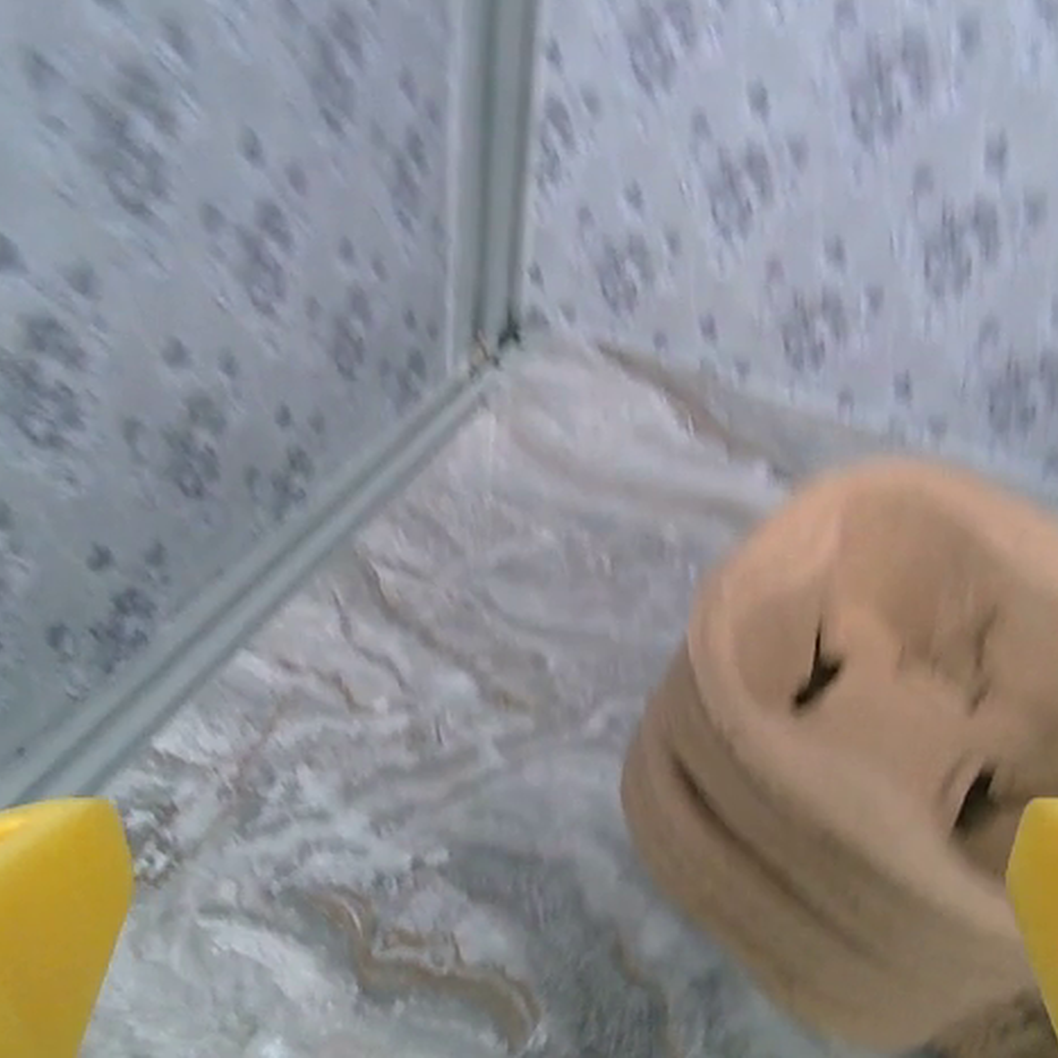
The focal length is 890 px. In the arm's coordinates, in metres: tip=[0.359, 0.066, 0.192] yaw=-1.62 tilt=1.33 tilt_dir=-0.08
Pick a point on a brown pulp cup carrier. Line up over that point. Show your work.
Brown pulp cup carrier: at (914, 655)
Where the gripper would land: below the image
Error right in the image ~ 0.102 m
Error up in the image ~ 0.109 m
Image right, in the arm's axes = (cos(yaw), sin(yaw)) = (cos(-1.62), sin(-1.62)) = (-0.049, -0.999)
Image up, in the arm's axes = (-sin(yaw), cos(yaw)) = (0.999, -0.049)
Move = error right * image right + error up * image up = 0.102 * (-0.049, -0.999) + 0.109 * (0.999, -0.049) = (0.104, -0.107) m
Target = tip + move = (0.359, 0.066) + (0.104, -0.107) = (0.463, -0.041) m
Length of the move = sqrt(0.104**2 + (-0.107)**2) = 0.149 m
Lined up before moving (within 0.02 m)? 0.149 >= 0.02, so no
